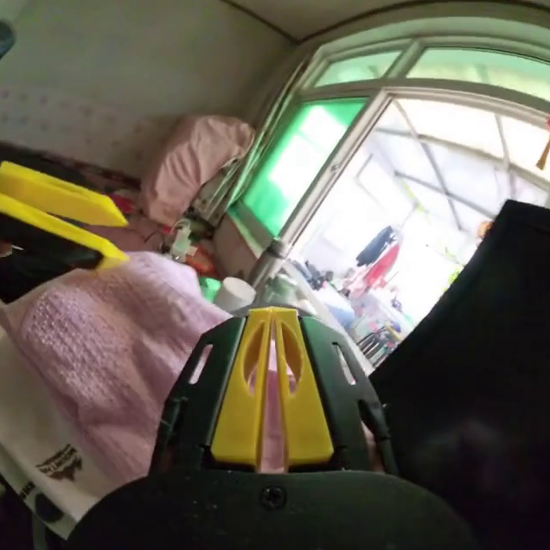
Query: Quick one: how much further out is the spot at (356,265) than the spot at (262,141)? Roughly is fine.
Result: Roughly 1.7 metres.
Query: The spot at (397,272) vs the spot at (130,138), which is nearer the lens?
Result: The spot at (130,138) is in front.
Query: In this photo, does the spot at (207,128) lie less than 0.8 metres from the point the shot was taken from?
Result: no
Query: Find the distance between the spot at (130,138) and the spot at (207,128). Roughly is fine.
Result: It comes to 1.0 metres.
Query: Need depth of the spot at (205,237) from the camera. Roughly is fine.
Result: About 1.5 metres.
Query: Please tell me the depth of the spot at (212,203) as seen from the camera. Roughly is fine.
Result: Estimated at 1.6 metres.
